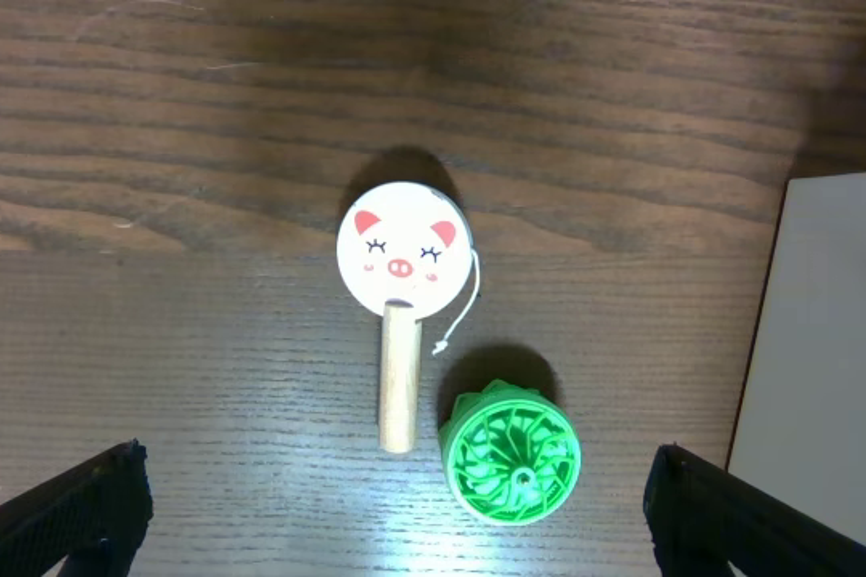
With respect to the gripper tips, the lateral displacement of the wooden handle at (403,327) is 0.5 cm right.
The lateral shift required before the jaws line up with the round green ridged toy at (509,441) is 4.4 cm right.
In the gripper's forward direction, the gap from the tips to the wooden handle at (403,327) measures 9.5 cm.
To be level with the round green ridged toy at (509,441), the gripper must still advance 7.6 cm.
